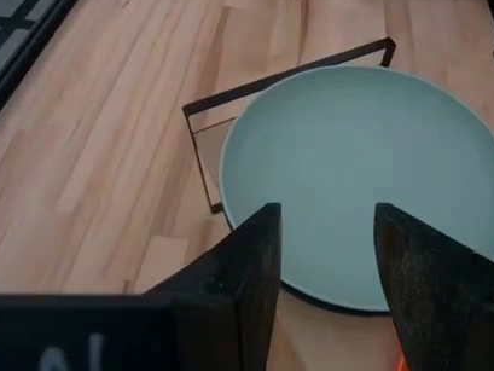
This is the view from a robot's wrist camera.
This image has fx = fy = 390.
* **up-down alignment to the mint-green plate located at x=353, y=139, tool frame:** down: 3.6 centimeters
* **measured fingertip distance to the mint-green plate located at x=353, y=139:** 20.2 centimeters
